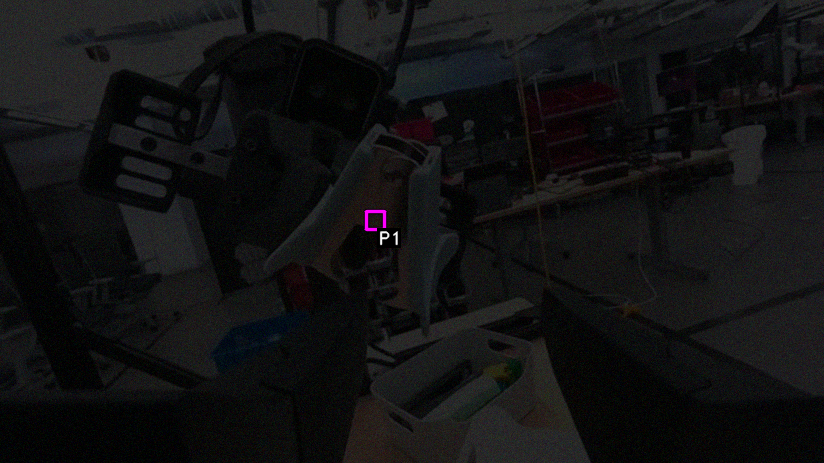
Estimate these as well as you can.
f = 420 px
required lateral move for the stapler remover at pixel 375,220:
left
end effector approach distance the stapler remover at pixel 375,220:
0.013 m
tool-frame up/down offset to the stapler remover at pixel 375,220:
up 0.019 m
